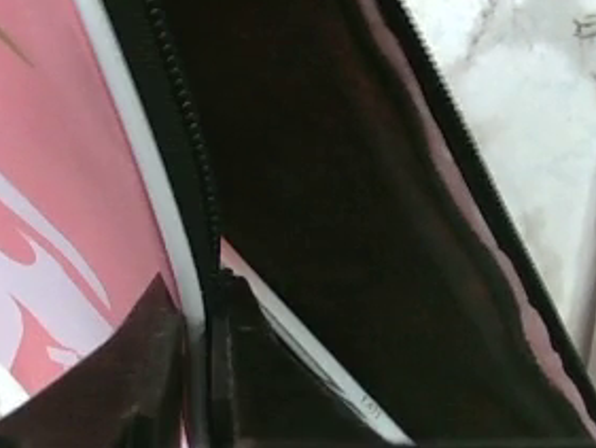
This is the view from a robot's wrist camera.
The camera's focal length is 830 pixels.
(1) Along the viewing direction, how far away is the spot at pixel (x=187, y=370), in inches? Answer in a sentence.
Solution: The distance from the camera to the spot at pixel (x=187, y=370) is 3.9 inches.
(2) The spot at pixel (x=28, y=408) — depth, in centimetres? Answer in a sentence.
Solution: The estimated depth of the spot at pixel (x=28, y=408) from the camera is 8.6 centimetres.
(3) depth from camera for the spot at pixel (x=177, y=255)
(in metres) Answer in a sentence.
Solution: The spot at pixel (x=177, y=255) lies at roughly 0.114 metres from the camera.
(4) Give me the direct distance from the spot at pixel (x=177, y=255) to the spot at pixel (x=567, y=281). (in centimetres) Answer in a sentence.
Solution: The spot at pixel (x=567, y=281) lies at a distance from the spot at pixel (x=177, y=255) of about 23.9 centimetres.
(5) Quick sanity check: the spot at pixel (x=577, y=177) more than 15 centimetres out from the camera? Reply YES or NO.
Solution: YES.
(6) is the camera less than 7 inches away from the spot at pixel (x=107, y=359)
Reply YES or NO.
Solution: YES.
